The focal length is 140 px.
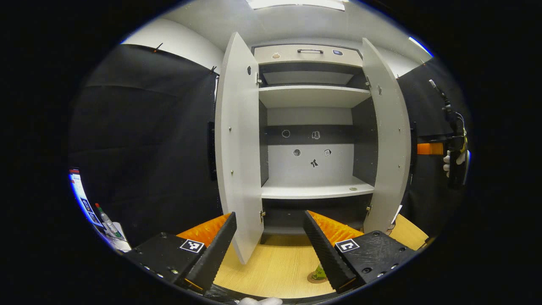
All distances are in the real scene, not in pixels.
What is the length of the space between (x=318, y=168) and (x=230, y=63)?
2.246 ft

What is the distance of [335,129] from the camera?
27.13 inches

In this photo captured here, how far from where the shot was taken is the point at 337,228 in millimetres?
99

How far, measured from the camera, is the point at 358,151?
2.074ft

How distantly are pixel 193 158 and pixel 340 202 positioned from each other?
1026 mm

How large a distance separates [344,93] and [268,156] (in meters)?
0.519

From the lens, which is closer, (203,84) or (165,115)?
(165,115)

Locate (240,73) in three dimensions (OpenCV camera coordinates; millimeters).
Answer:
(-83, -228, 274)

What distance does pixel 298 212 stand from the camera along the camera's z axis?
69.5 centimetres

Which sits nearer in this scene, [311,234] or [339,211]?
[311,234]

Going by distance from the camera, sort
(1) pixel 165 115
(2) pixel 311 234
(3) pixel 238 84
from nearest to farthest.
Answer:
(2) pixel 311 234
(3) pixel 238 84
(1) pixel 165 115

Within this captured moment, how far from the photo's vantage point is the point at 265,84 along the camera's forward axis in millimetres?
584

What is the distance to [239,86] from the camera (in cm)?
27.7

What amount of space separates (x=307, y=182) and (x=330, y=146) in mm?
256

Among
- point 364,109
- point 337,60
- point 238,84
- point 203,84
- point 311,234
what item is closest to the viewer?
point 311,234

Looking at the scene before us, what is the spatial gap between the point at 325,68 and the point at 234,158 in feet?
1.854

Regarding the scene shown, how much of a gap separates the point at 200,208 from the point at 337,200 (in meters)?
0.972

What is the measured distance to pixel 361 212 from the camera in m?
0.514

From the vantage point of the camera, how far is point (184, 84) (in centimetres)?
69.0

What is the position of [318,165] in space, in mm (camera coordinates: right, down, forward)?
(243, 64, 727)

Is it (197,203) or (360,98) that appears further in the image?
(197,203)

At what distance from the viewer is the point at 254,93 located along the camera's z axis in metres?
0.404

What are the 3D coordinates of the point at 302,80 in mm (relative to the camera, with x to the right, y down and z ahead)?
(151, -441, 607)
